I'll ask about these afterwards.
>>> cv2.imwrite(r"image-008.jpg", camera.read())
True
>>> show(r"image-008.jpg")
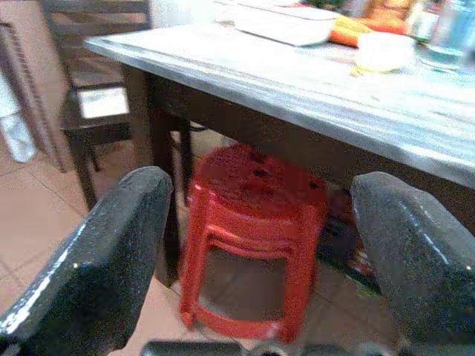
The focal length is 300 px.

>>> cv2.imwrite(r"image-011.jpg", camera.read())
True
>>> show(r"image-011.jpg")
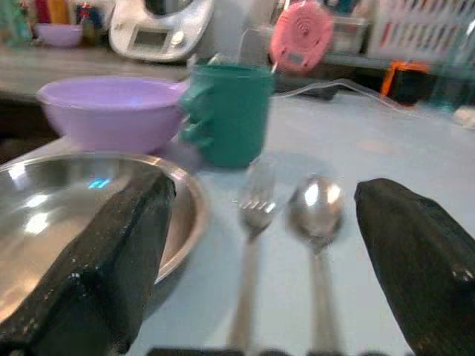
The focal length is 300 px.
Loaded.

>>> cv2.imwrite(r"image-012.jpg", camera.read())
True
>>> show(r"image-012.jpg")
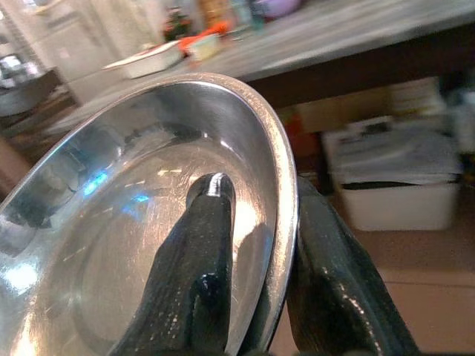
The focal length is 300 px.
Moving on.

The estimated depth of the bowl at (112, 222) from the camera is 17 cm.
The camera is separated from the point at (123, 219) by 16 cm.
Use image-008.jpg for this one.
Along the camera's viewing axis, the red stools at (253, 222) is 57 cm out.
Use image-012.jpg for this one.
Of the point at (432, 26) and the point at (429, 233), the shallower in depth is the point at (432, 26).
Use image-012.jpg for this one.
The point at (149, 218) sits 16 cm from the camera.
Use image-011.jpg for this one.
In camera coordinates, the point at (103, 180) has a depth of 25 cm.
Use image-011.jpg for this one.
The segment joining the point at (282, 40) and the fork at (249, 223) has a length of 55 cm.
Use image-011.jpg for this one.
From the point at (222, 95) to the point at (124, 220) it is 22 cm.
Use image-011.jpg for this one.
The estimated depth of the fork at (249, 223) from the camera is 23 cm.
